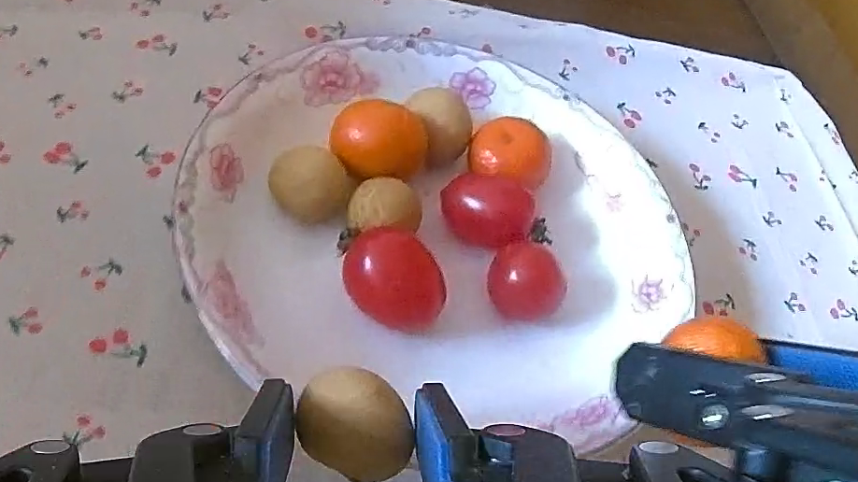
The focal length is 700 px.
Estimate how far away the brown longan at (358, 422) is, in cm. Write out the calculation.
Physical size ≈ 2.2 cm
Opposite edges: (331, 469), (384, 379)
Apparent size = √((384 - 331)² + (469 - 379)²) = 104 px
Depth = focal length × physical size / apparent size = 700 × 2.2 / 104 = 14.8 cm
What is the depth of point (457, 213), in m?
0.247
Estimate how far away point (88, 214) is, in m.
0.243
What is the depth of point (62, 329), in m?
0.214
